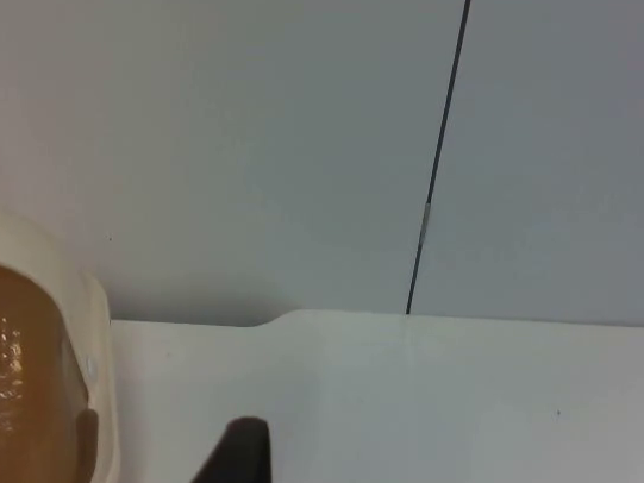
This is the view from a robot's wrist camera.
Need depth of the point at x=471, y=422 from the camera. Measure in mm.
Somewhere near 662mm.
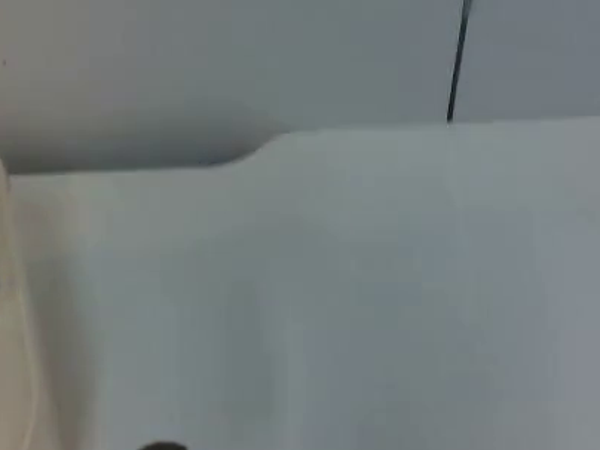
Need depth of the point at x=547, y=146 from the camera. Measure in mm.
Somewhere near 656mm.
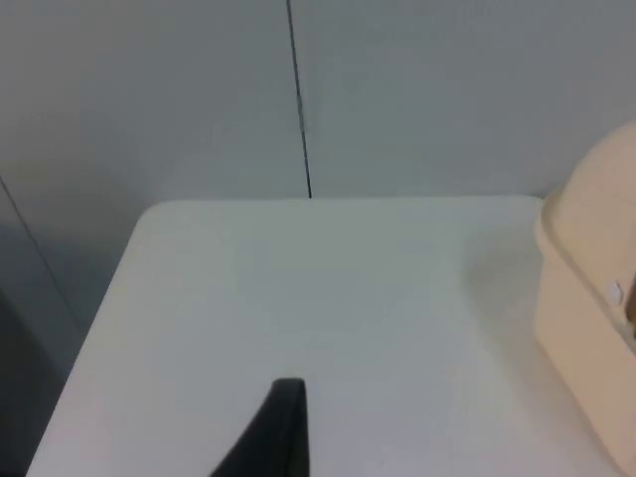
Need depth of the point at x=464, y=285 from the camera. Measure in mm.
Somewhere near 632mm.
